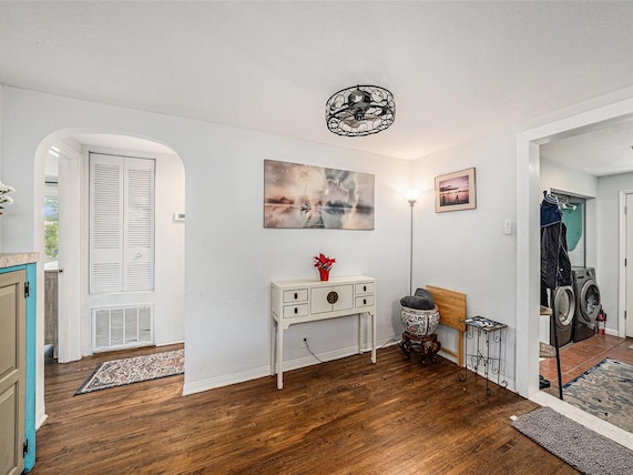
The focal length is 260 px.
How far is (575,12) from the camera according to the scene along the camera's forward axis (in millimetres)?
1147

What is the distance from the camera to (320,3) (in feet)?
3.77

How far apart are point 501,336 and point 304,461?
6.69 feet

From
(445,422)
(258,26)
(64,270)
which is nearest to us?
(258,26)

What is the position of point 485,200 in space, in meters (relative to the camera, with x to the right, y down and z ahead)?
(1.71, -0.37, 2.58)

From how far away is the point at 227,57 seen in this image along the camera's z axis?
1.54 m

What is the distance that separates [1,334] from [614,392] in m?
4.50

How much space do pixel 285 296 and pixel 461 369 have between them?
1995 millimetres

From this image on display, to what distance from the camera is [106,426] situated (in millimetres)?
1957

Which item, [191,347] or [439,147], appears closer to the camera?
[191,347]

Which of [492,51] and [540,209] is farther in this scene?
[540,209]

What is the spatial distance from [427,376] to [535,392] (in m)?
0.89

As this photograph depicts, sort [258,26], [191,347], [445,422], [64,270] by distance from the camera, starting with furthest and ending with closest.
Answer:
[64,270], [191,347], [445,422], [258,26]

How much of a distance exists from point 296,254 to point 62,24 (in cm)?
218

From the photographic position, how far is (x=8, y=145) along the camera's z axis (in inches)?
75.7

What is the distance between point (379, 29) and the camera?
1.28 meters

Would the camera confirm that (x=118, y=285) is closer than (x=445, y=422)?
No

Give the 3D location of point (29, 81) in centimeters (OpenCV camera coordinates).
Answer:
(-193, -105, 186)

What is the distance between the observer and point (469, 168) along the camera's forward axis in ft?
8.96

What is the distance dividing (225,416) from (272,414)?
354mm

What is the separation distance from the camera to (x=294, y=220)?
9.13 feet

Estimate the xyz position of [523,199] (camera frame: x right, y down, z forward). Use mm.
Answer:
(1823, -335, 2232)

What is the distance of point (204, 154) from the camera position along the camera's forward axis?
244 centimetres
